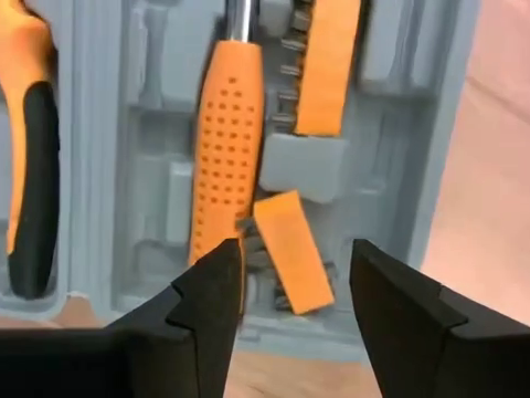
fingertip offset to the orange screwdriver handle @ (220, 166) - 0.029m to the left; 0.021m up; 0.029m forward
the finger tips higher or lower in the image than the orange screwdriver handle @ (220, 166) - lower
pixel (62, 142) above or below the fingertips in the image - above
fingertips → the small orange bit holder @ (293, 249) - 0.025m
